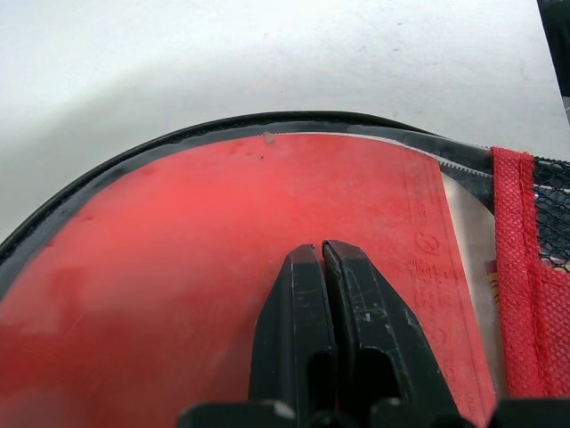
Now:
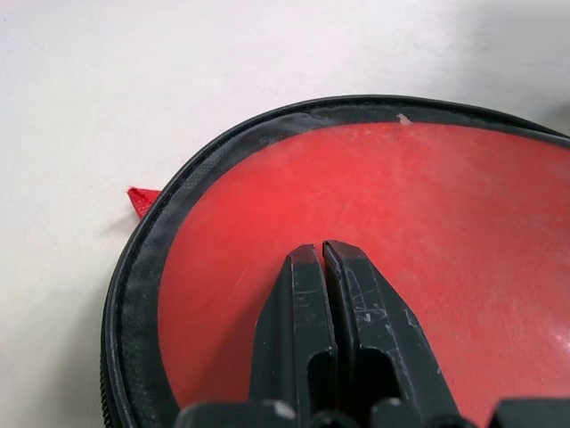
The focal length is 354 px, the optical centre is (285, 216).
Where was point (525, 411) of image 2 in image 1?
on the gripper
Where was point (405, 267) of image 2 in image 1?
hidden
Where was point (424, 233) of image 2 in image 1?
hidden
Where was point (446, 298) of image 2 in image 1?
hidden
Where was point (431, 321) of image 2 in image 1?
hidden
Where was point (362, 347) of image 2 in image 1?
on the gripper
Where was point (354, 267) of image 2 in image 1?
on the gripper
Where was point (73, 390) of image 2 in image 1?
out of view
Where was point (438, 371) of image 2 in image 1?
on the gripper
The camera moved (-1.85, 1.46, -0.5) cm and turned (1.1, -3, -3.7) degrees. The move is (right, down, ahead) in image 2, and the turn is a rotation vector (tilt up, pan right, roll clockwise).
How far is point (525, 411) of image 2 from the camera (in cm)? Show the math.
Match in image 1: it moves with the camera, so can't triangulate
Depth ≈ 4.8 cm
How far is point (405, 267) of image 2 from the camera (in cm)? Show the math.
Match in image 1: hidden, so can't triangulate
Depth ≈ 11.1 cm
